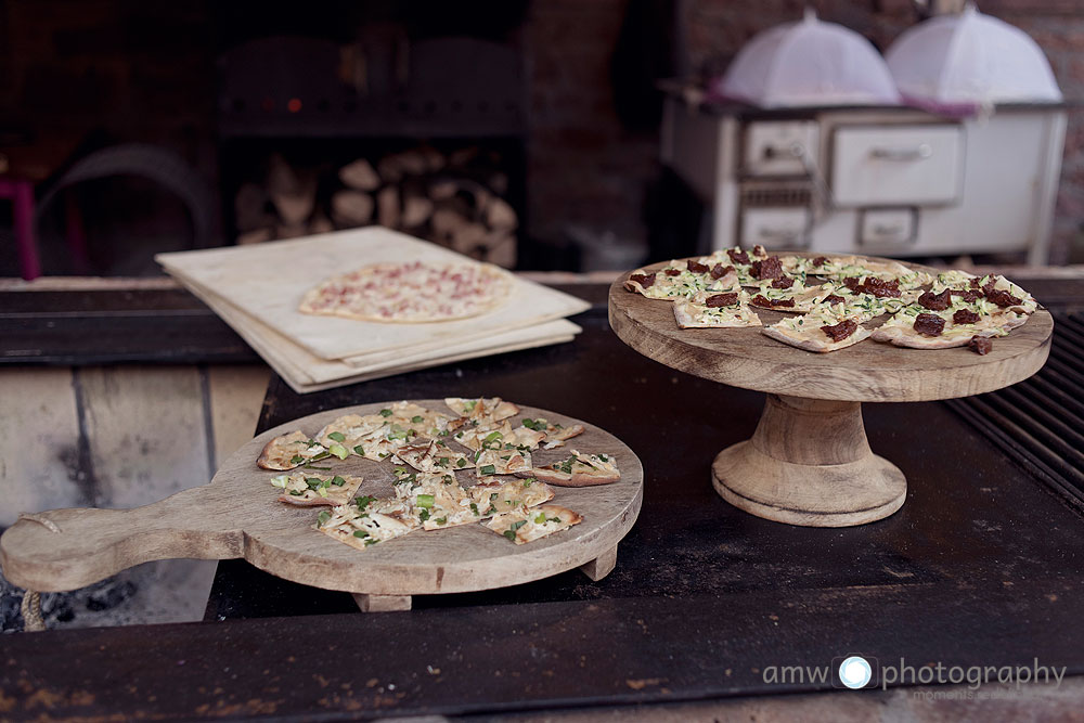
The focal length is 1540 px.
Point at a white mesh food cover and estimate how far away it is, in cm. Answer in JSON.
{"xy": [808, 69], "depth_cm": 296.9}
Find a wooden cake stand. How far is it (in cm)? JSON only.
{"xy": [817, 403], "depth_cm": 138.4}
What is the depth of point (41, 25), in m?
3.256
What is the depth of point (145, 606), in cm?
188.7
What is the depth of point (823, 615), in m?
1.241
